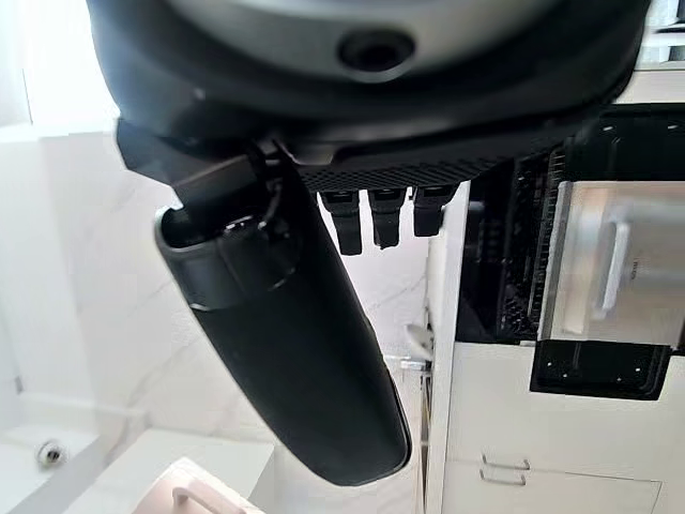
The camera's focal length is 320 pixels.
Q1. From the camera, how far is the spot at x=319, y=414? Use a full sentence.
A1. The z-distance from the camera to the spot at x=319, y=414 is 0.082 metres.

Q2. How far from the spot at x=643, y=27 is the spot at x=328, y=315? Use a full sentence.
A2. From the spot at x=328, y=315 to the spot at x=643, y=27 it is 0.073 metres.

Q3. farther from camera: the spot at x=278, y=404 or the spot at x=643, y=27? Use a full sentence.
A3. Looking at the spot at x=278, y=404 and the spot at x=643, y=27, the one further back is the spot at x=278, y=404.

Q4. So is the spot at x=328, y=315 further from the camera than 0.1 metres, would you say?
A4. no

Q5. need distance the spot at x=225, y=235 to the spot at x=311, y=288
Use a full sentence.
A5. The segment joining the spot at x=225, y=235 and the spot at x=311, y=288 has a length of 0.021 metres.

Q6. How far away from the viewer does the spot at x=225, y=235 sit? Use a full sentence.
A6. As far as I can tell, the spot at x=225, y=235 is 0.062 metres from the camera.

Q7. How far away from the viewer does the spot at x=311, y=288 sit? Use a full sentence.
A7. The distance between the lens and the spot at x=311, y=288 is 0.070 metres.

